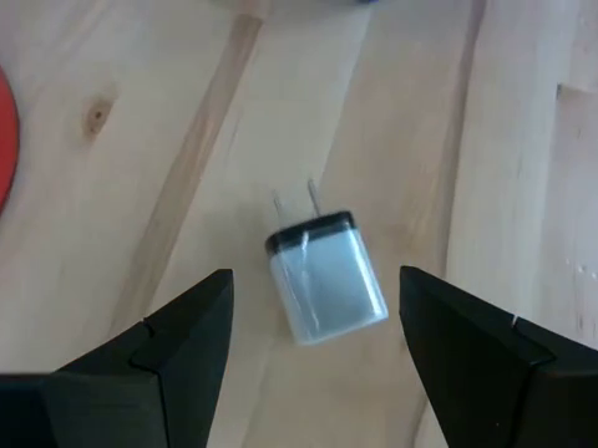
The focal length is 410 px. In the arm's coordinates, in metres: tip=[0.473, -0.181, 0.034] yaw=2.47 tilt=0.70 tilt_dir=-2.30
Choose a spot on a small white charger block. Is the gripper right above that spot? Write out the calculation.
Small white charger block: at (324, 289)
Spot straight below the gripper: (320, 297)
Offset right in the image ≈ 0.002 m
Offset up in the image ≈ 0.003 m
Image right, in the arm's axes = (cos(yaw), sin(yaw)) = (cos(2.47), sin(2.47)) = (-0.783, 0.622)
Image up, in the arm's axes = (-sin(yaw), cos(yaw)) = (-0.622, -0.783)
Move = offset right · image right + offset up · image up = 0.002 · (-0.783, 0.622) + 0.003 · (-0.622, -0.783) = (-0.003, -0.001) m
New position = tip + move = (0.473, -0.181) + (-0.003, -0.001) = (0.470, -0.182) m
Distance to move = √((-0.003)² + (-0.001)²) = 0.003 m
Lined up (within 0.02 m)? 0.003 < 0.02, so yes
